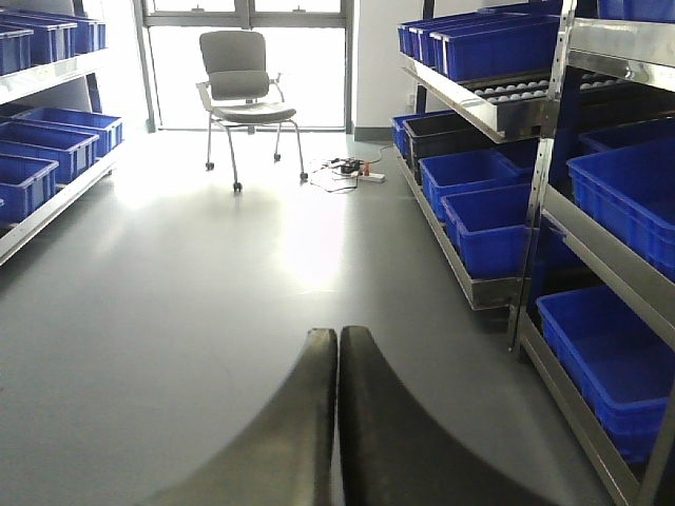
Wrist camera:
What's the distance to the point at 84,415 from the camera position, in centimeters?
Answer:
Estimated at 144.1 centimeters.
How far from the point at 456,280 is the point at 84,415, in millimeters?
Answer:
Best guess: 1389 millimeters.
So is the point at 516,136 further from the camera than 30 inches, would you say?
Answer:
Yes.
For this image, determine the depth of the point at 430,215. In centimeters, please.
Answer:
Somewhere near 226.3 centimeters.
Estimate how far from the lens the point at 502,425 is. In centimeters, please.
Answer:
Somewhere near 140.0 centimeters.
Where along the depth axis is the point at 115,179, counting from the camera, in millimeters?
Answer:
3318 millimeters, roughly.
